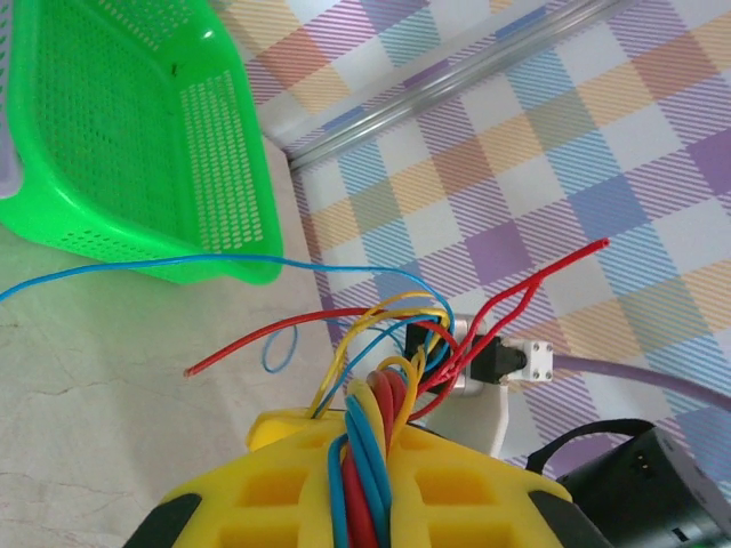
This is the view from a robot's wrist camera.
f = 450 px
[request] Along the camera's viewing axis, how much farther is the surface at (507, 460) than the surface at (133, 407)?
[reply] Close to 32.1 cm.
[request] Along the camera's viewing axis, how much farther is the surface at (556, 323) than the surface at (72, 411)?
[reply] Close to 38.0 cm.
[request] Along the camera's viewing axis, how much farther is the surface at (165, 461) than the surface at (29, 74)?
[reply] Close to 10.1 cm.
[request] Could you work out the distance between the surface at (165, 461) and the surface at (72, 411)?
[reply] About 8.7 cm apart.
[request] Is the surface at (183, 142) less than 30 cm away from where the picture was taken?
[reply] no
